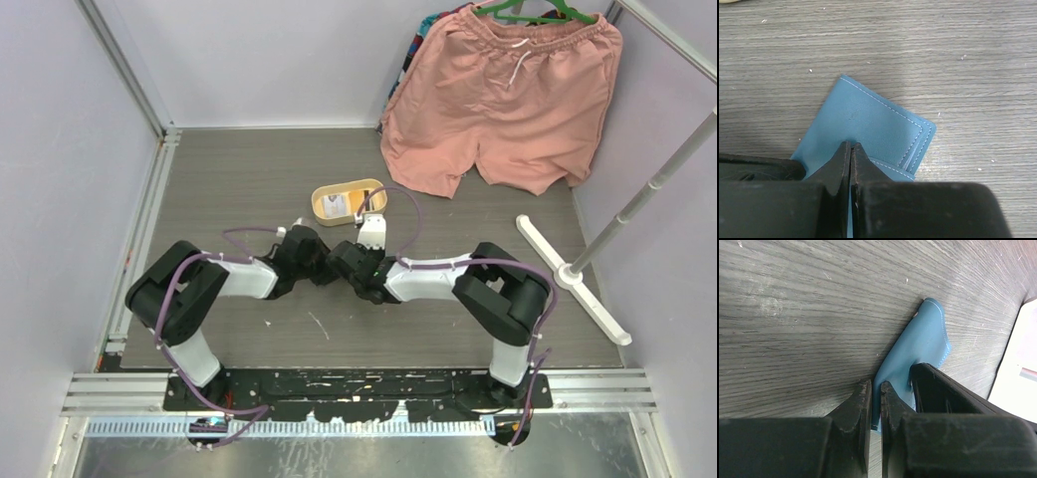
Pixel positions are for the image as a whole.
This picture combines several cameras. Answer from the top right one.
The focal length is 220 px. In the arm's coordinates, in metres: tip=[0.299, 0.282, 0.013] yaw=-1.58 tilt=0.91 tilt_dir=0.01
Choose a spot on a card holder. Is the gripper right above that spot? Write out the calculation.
Card holder: pixel (864, 119)
Going straight down, the gripper lands at: (850, 146)
Offset right in the picture ≈ 0.011 m
Offset up in the picture ≈ 0.019 m
Picture right, in the arm's axes = (cos(yaw), sin(yaw)) = (cos(-1.58), sin(-1.58)) = (-0.009, -1.000)
Picture up, in the arm's axes = (-sin(yaw), cos(yaw)) = (1.000, -0.009)
Move = offset right * picture right + offset up * picture up = 0.011 * (-0.009, -1.000) + 0.019 * (1.000, -0.009) = (0.019, -0.011) m
Goal = tip + move = (0.299, 0.282) + (0.019, -0.011) = (0.318, 0.271) m
Length of the move = sqrt(0.019^2 + (-0.011)^2) = 0.022 m
Lined up (within 0.02 m)? 0.022 >= 0.02, so no
